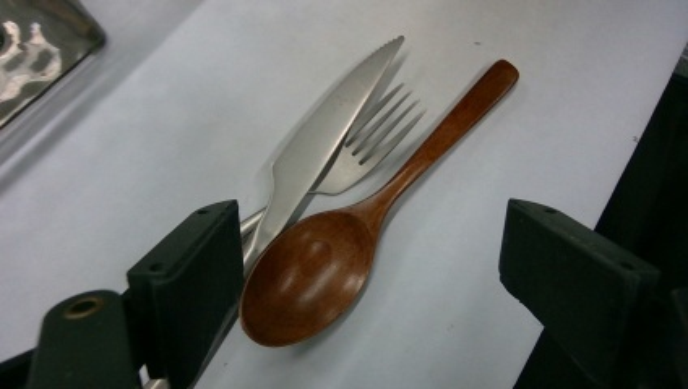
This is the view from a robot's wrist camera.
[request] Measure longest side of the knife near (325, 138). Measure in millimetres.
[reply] Roughly 110mm at its longest.
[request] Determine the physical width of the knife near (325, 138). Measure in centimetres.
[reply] Looks like 2.1cm.
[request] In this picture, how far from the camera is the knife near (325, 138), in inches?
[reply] 6.6in from the camera.
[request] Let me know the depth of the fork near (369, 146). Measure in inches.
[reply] Approximately 6.8in.
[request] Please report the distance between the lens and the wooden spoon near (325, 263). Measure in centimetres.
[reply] Roughly 15.1cm from the viewpoint.
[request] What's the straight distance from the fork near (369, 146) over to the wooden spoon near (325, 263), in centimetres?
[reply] Roughly 6.1cm in a straight line.
